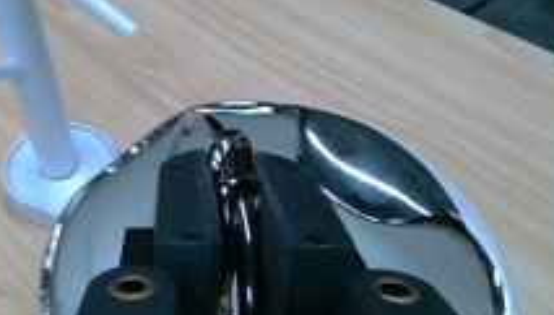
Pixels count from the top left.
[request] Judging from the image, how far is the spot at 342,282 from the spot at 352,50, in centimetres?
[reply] ~30.3 cm
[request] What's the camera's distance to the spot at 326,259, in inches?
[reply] ~3.1 in
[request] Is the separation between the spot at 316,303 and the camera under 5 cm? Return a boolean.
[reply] false
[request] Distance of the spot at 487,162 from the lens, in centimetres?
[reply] ~31.4 cm
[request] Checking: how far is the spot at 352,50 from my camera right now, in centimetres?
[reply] ~36.8 cm
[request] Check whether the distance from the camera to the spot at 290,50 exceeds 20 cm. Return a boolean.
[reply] true
